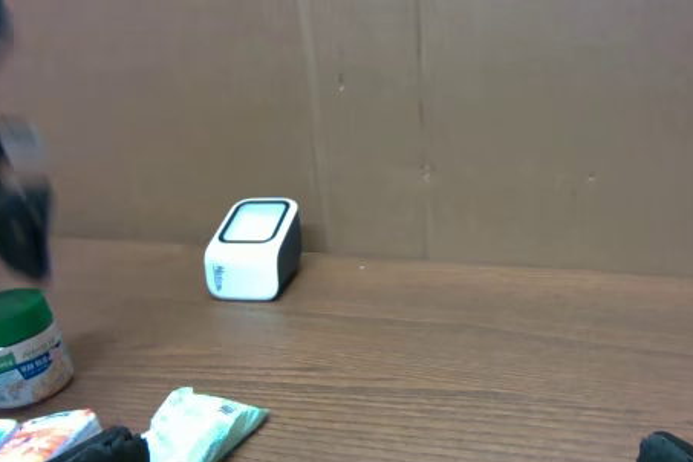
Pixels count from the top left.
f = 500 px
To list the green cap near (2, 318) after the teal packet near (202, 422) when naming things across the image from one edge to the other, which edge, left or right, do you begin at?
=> right
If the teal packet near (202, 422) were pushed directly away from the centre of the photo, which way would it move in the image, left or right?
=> left
